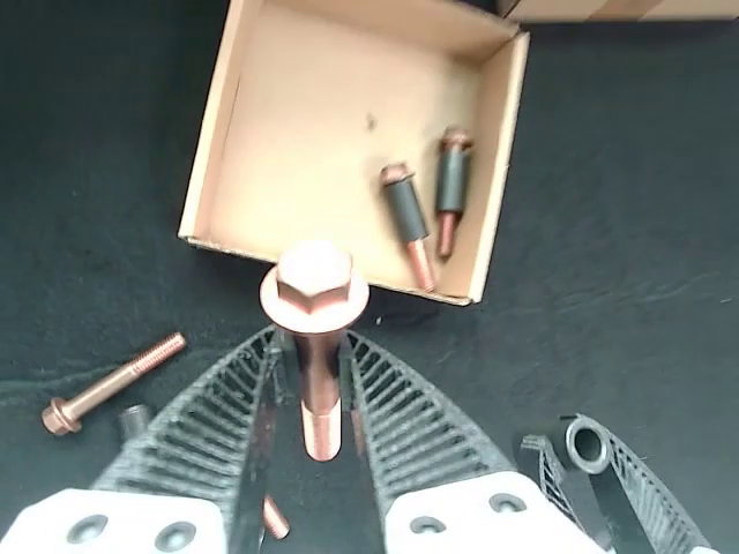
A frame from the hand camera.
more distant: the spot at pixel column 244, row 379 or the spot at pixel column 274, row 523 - The spot at pixel column 274, row 523.
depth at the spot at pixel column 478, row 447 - 9 centimetres.
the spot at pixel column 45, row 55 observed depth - 26 centimetres.
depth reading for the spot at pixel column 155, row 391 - 27 centimetres.
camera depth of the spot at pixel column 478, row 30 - 26 centimetres.
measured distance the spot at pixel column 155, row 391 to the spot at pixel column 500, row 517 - 23 centimetres.
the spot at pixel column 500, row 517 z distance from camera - 7 centimetres.
